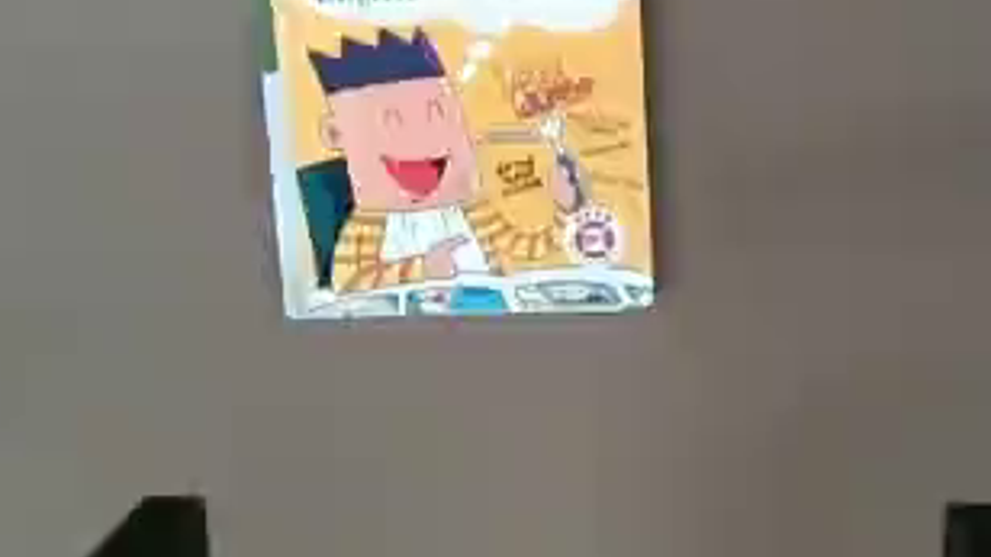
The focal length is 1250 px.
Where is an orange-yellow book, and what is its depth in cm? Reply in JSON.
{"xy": [461, 66], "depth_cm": 59.9}
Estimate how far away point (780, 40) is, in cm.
62.3
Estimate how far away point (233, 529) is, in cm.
67.7
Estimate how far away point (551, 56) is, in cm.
59.8
